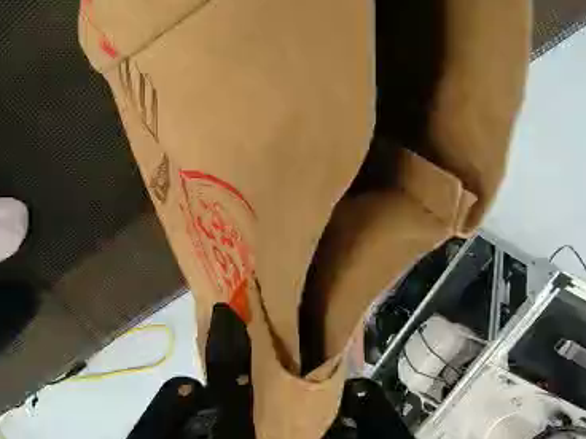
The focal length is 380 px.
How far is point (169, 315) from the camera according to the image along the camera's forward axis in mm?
1221

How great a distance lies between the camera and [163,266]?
49.2 cm

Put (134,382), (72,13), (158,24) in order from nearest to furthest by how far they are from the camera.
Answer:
(158,24) → (72,13) → (134,382)

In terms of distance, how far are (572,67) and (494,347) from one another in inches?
31.68

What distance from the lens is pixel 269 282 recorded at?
0.313 ft

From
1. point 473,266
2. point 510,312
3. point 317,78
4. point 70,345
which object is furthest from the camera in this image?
point 473,266

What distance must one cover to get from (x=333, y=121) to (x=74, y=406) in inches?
64.17

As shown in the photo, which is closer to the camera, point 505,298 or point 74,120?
point 74,120

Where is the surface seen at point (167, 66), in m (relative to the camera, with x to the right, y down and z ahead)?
(-0.038, -0.046, 0.113)

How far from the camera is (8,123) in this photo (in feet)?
1.428

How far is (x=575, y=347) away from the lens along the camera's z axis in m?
0.658

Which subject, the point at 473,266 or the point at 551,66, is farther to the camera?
the point at 551,66

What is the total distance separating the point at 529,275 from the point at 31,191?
0.752 metres

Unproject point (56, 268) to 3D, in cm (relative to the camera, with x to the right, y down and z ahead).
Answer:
(-31.7, 6.6, 48.7)

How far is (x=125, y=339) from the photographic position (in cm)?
124.0

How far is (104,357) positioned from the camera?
1258 mm

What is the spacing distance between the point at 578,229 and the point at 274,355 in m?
1.332

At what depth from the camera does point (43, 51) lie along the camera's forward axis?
41.5 centimetres

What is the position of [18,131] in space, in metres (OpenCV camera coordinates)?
(-0.332, -0.106, 0.438)

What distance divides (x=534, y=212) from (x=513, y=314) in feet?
1.986

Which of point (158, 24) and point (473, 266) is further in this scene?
point (473, 266)

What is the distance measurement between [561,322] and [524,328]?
8.3 cm

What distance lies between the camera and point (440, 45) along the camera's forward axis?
0.277ft
